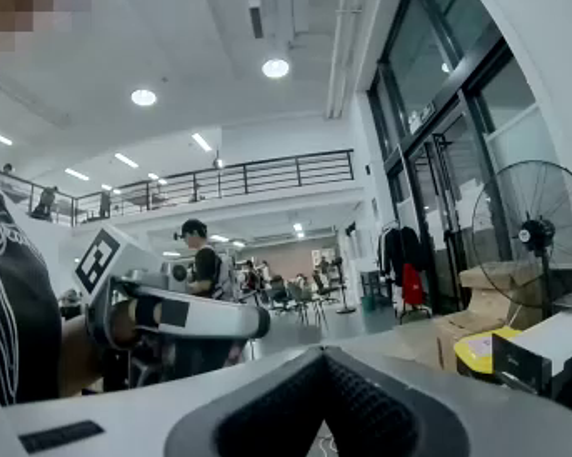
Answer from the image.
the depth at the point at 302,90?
538 centimetres
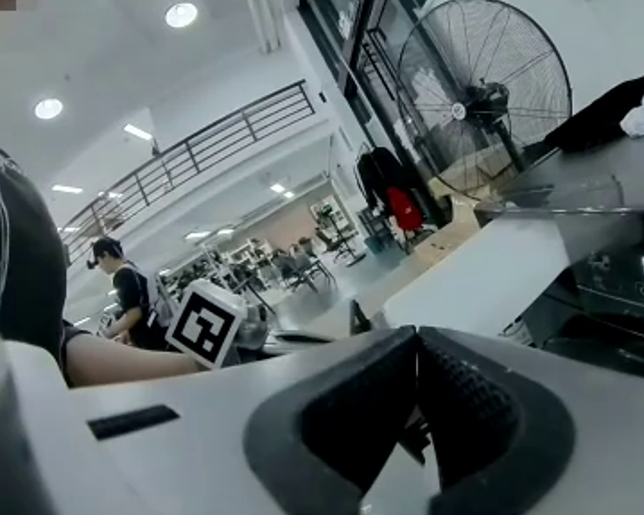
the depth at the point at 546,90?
51 centimetres
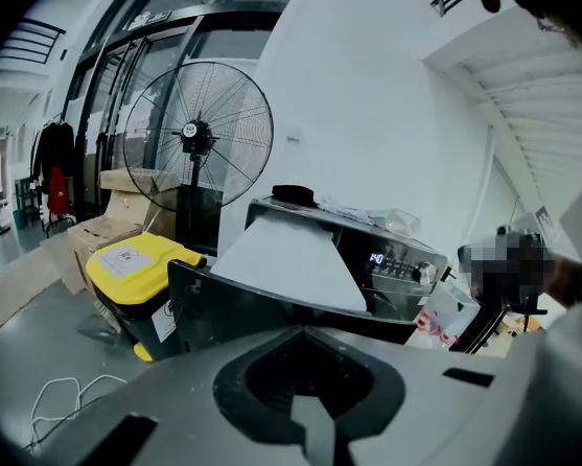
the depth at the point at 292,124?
93 centimetres
